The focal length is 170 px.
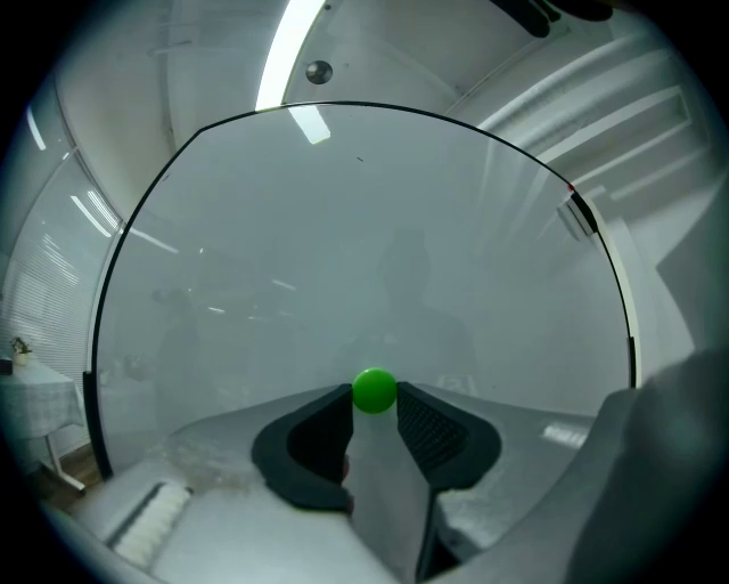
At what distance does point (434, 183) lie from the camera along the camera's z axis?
177 mm

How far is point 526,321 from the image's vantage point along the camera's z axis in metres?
0.137

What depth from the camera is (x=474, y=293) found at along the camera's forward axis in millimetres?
138

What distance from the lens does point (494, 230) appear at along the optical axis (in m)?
0.166

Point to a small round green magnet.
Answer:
(376,391)

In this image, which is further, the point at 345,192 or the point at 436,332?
the point at 345,192

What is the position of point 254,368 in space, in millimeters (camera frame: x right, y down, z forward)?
(-80, 53, 104)

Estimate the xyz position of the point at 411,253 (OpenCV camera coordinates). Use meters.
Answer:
(0.038, -0.035, 0.143)

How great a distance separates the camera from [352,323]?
0.397 feet

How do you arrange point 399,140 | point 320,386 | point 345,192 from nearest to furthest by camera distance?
point 320,386 < point 345,192 < point 399,140

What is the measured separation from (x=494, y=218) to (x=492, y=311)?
0.407ft

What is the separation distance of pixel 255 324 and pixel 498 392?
0.204 metres

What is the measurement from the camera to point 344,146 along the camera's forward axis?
0.184 meters

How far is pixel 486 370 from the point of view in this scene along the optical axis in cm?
12.0

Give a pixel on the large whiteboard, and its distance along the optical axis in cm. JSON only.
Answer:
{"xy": [365, 250], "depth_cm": 13.9}

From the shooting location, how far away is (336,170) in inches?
6.56

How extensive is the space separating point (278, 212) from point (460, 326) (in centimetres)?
19.0

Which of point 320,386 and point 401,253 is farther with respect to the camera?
point 401,253

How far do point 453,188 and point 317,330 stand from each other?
219 millimetres
